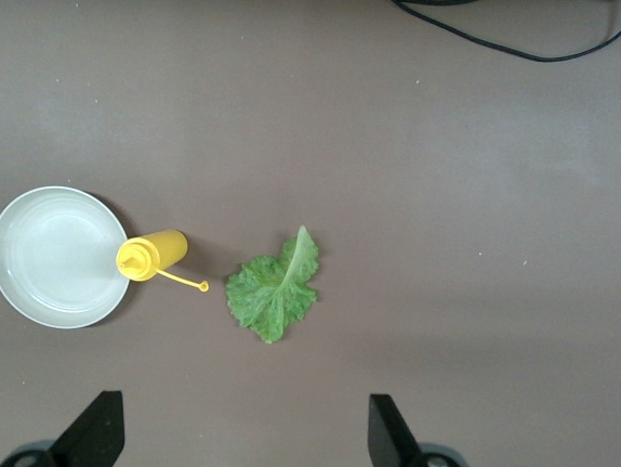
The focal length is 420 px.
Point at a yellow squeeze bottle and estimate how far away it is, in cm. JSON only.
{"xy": [143, 257], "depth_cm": 43.9}
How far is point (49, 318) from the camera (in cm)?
59.4
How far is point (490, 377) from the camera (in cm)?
60.9
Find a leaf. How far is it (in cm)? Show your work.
Pixel: (271, 297)
Edge pixels: (236, 318), (317, 265)
Apparent span = sqrt((317 - 236)^2 + (318 - 265)^2) = 97 px
Physical span ≈ 13.9 cm
Depth = focal length * physical span / apparent span = 420 * 13.9 / 97 = 60.2 cm
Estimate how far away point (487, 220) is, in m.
0.58
